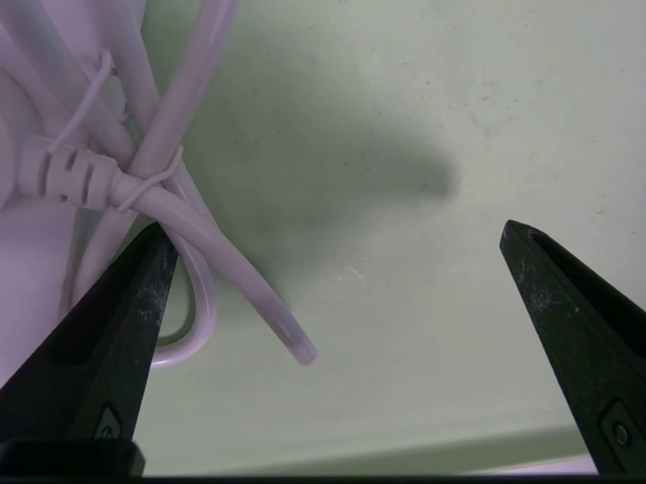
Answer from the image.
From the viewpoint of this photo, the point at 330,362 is 16.0cm away.
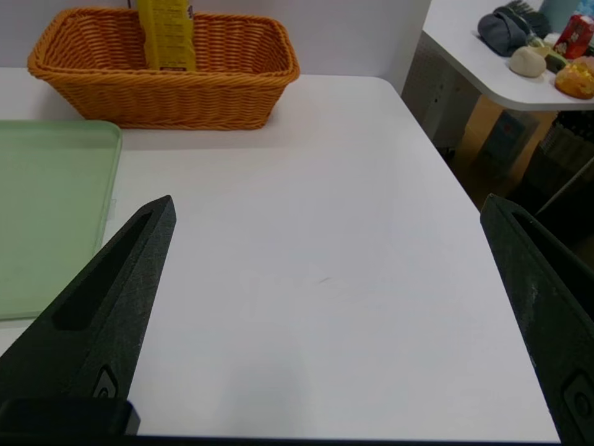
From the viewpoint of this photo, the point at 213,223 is 39.8cm away.
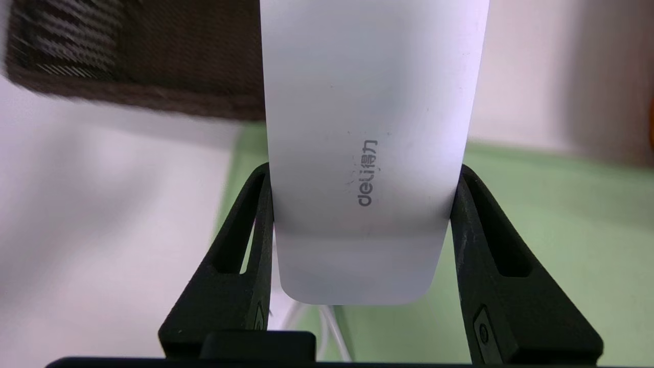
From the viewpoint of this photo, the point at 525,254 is 8.5cm away.
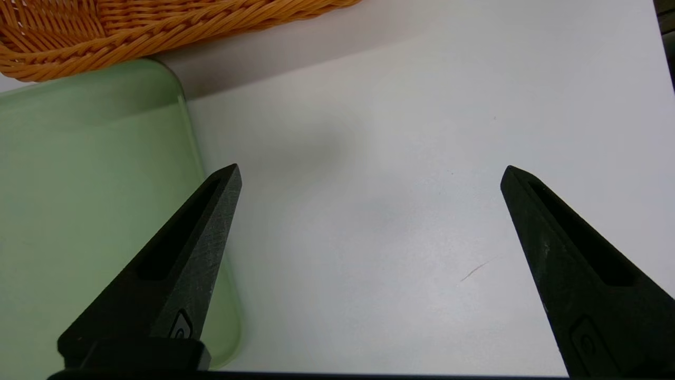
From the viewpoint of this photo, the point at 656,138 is 28.9cm away.
